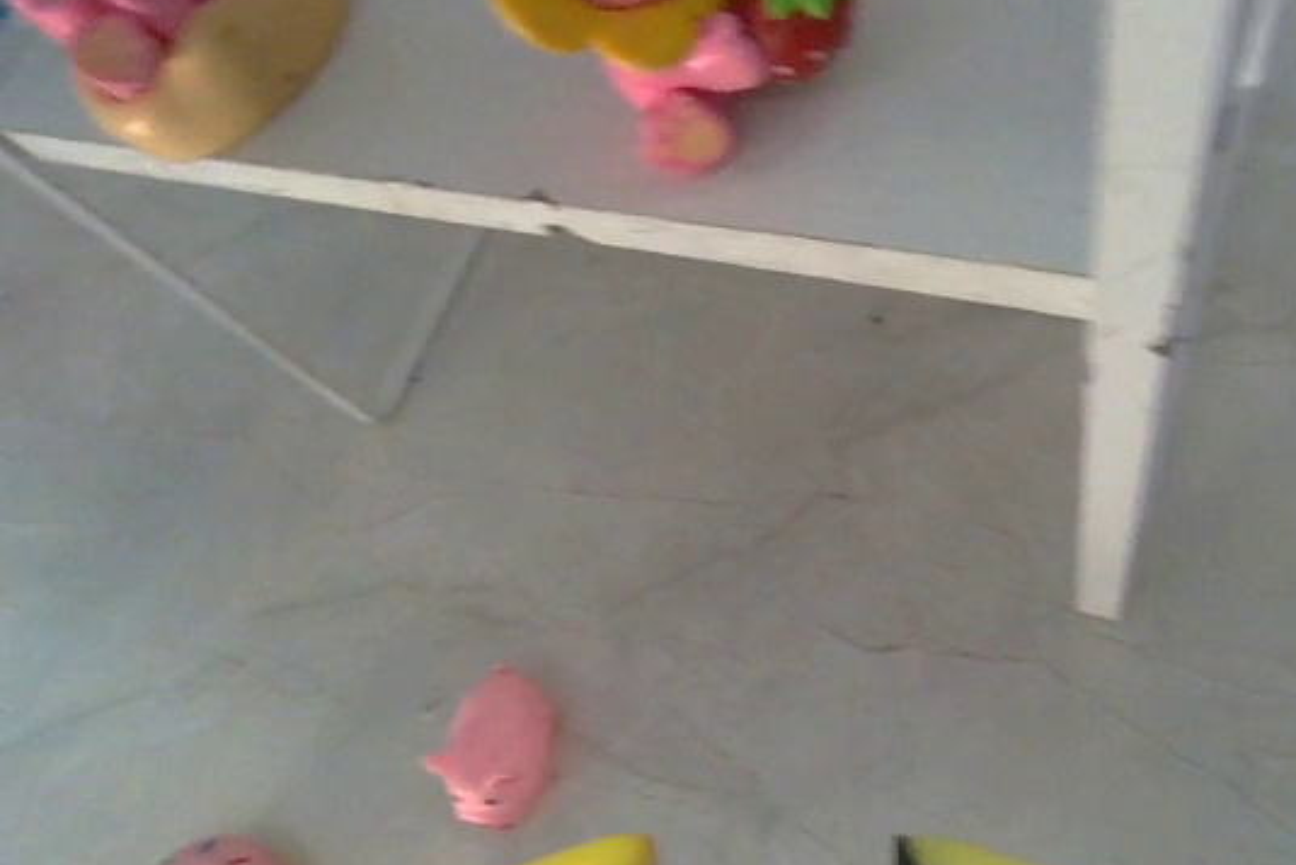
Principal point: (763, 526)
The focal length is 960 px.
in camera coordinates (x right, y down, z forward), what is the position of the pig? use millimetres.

(-82, 68, 292)

